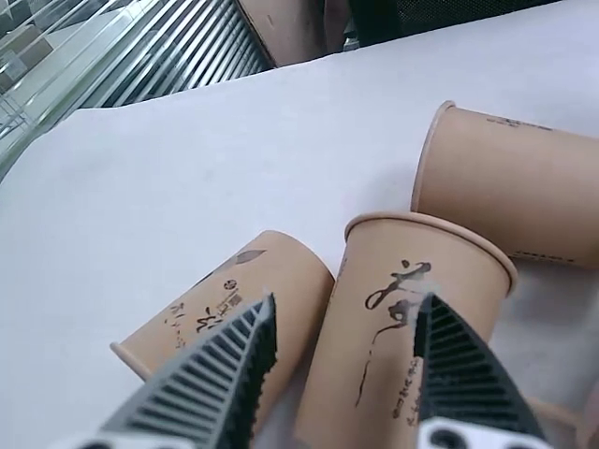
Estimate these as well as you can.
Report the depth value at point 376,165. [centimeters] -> That's 32.3 cm.
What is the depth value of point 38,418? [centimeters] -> Roughly 27.7 cm.
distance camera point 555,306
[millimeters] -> Somewhere near 209 mm.
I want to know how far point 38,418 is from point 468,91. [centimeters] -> Around 39.6 cm, point to point.
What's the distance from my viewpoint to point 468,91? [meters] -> Around 0.348 m.
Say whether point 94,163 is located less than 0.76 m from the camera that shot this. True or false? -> True.
